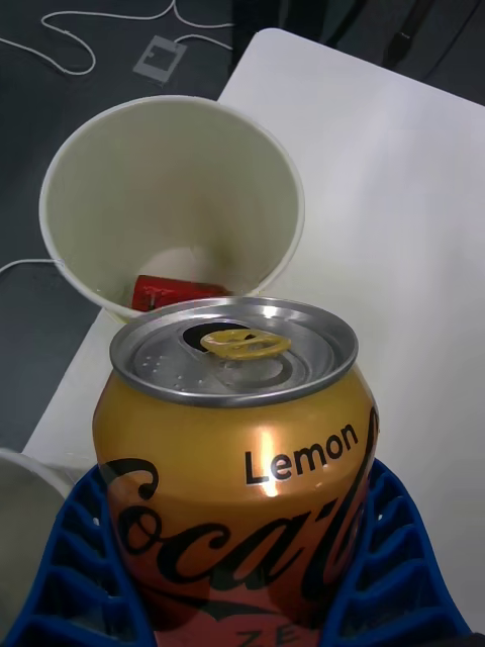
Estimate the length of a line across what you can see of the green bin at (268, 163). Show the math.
Real size ≈ 20.3 cm
Opposite edges: (42, 231), (296, 172)
Size in the image = √((296 - 42)² + (231 - 172)²) = 261 px
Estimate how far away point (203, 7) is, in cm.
174.7
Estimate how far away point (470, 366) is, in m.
0.539
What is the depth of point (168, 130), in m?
0.370
